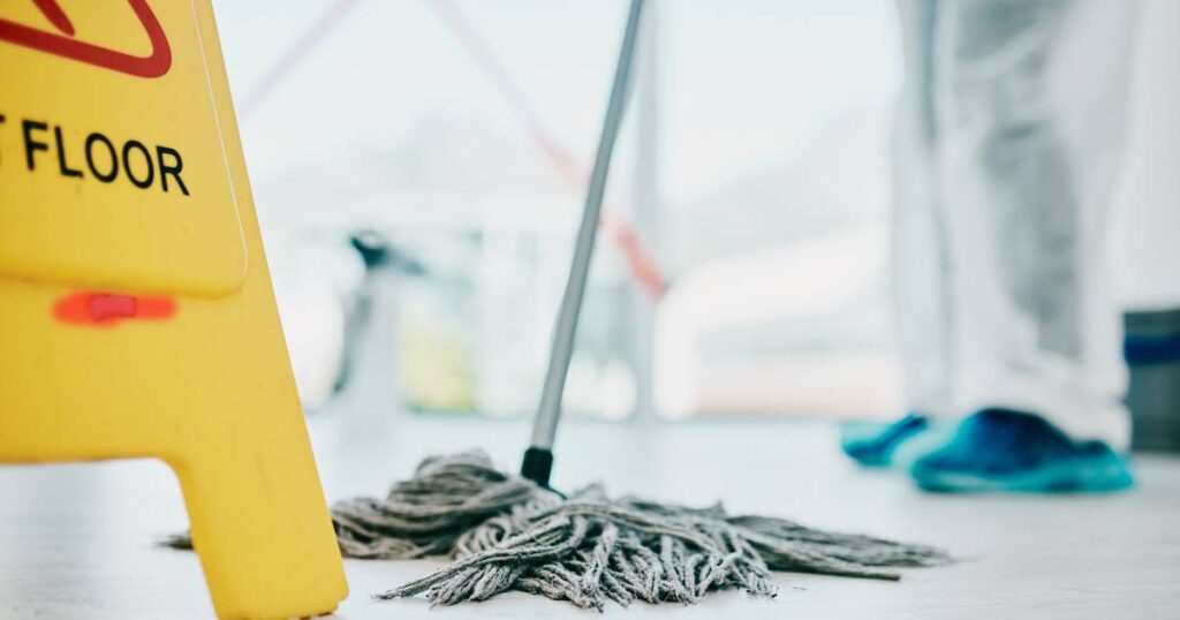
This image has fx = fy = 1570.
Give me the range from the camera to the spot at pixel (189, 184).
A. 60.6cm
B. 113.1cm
B
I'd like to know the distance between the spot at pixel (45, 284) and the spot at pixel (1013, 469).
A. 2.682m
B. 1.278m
B
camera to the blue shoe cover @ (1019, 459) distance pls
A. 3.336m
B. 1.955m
B
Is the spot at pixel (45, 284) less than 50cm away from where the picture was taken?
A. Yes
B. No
B
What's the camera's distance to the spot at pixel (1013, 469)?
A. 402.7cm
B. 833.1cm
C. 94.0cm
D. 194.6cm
D
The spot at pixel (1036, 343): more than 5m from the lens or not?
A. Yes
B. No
B
